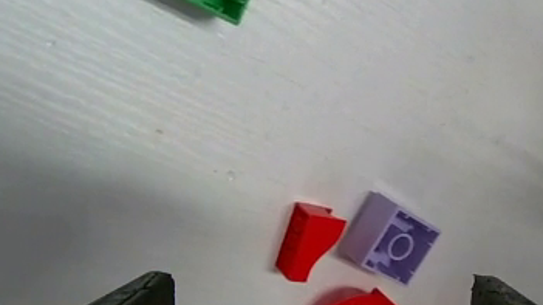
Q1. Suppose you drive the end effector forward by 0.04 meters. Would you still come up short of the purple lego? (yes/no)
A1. Yes

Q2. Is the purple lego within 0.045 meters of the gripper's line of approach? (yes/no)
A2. No

